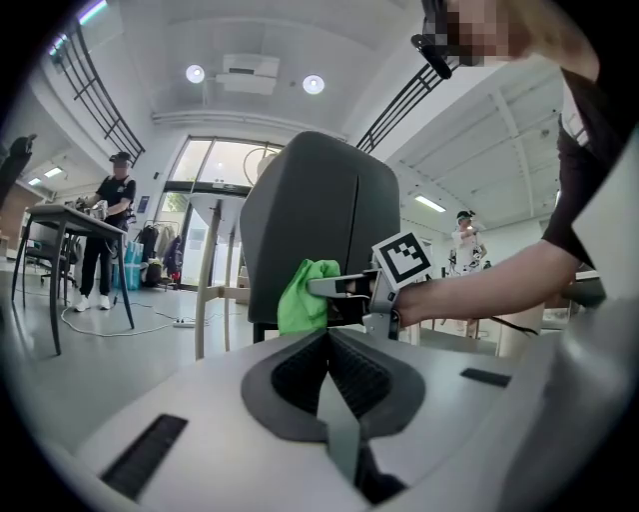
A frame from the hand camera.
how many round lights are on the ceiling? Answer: two round ones
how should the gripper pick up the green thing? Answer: pinch a loose fold of it gently and lift it slowly, since it looks soft and floppy.
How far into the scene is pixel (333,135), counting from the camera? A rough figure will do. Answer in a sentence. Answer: It's 3886 millimeters away.
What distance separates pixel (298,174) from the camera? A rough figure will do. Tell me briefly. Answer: Depth: 262 millimeters.
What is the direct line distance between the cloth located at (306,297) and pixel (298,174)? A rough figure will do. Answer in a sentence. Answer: My estimate is 224 millimeters.
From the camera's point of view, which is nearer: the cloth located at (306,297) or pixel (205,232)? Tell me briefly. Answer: Should be the cloth located at (306,297).
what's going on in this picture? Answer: it's a fisheye view from a gripper in a bright, high-ceilinged room, with people around and someone's arm reaching in beside a dark chair.
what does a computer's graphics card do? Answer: it handles the calculations needed to draw images and video on the screen.
